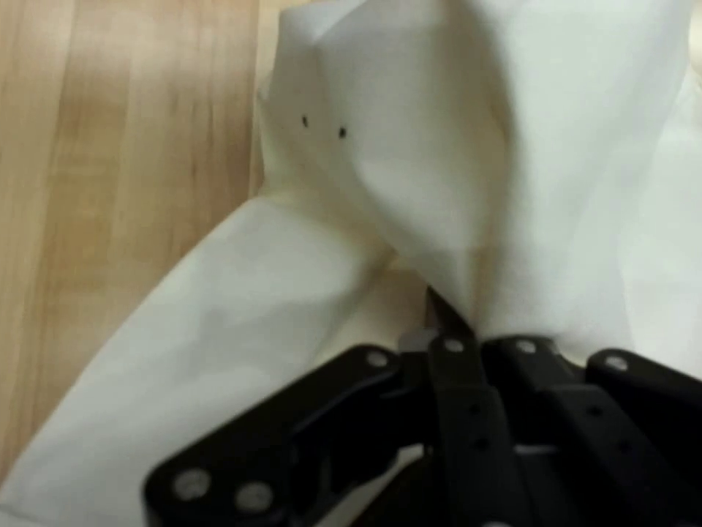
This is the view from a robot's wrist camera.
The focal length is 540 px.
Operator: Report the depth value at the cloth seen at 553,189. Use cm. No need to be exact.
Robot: ~14 cm
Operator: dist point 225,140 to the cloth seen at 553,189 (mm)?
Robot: ~161 mm
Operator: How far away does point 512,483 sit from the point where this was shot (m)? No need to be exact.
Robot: ~0.08 m
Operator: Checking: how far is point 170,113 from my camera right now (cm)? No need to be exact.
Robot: ~25 cm
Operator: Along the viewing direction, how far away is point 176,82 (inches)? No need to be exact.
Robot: ~10 in
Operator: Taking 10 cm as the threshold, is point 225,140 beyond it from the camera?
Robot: yes
